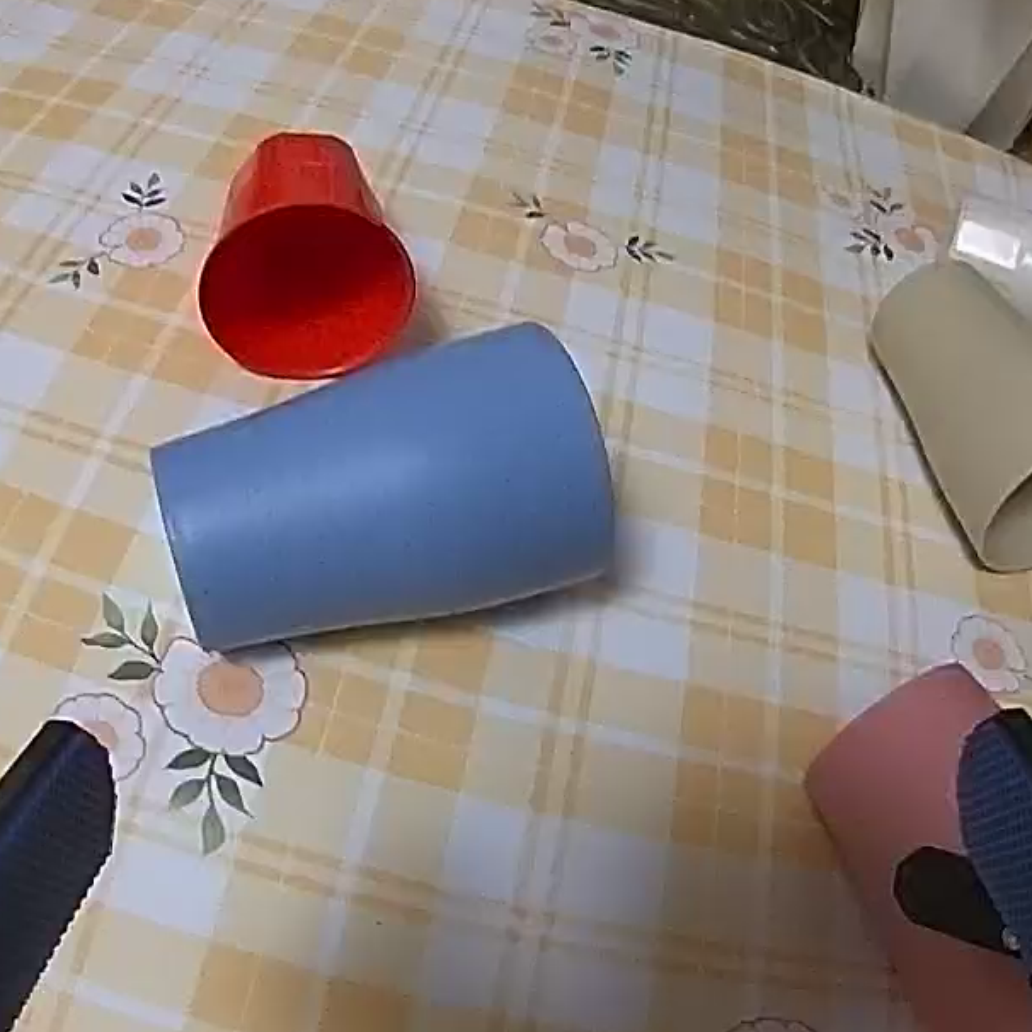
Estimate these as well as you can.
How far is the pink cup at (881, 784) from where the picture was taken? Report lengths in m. About 0.235 m
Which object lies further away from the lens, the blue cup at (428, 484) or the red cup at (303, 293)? The red cup
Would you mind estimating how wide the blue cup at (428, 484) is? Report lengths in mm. About 62 mm
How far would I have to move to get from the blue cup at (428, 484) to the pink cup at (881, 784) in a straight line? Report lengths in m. About 0.132 m
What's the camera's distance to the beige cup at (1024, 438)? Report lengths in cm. About 31.0 cm
